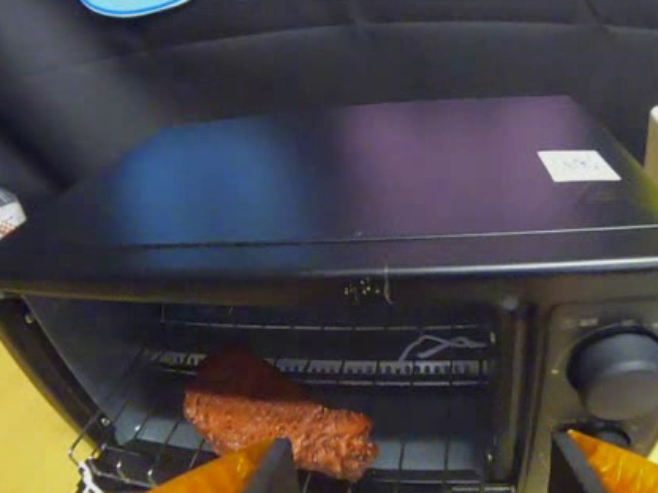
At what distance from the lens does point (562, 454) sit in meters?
0.122

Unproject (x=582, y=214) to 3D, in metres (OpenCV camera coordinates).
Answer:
(0.088, -0.013, 0.166)

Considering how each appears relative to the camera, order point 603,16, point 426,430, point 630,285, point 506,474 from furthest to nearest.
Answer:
point 603,16, point 426,430, point 506,474, point 630,285

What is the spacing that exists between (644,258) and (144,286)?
0.171m

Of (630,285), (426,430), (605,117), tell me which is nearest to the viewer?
(630,285)

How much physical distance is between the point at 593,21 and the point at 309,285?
62.5 centimetres

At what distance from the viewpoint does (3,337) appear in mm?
241

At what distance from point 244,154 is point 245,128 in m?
0.061

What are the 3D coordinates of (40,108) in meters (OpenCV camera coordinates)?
(-0.469, -0.243, 0.705)

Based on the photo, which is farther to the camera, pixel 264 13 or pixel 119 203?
pixel 264 13

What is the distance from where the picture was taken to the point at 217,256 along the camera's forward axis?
0.186 metres

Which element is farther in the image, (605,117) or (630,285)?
(605,117)

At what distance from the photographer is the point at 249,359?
28.3cm

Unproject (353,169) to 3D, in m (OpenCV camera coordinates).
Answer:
(0.011, -0.040, 0.235)

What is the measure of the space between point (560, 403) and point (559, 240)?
0.075 meters

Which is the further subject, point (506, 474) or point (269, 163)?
point (269, 163)

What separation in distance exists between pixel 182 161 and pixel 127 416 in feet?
0.638

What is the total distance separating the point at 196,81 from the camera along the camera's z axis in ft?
2.258

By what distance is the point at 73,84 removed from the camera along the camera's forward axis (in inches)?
27.23

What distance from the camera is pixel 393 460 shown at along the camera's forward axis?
26.7 cm

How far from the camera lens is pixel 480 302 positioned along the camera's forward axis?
15.6cm

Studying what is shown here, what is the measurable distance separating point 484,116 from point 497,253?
6.34 inches

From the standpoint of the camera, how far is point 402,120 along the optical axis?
0.970 feet
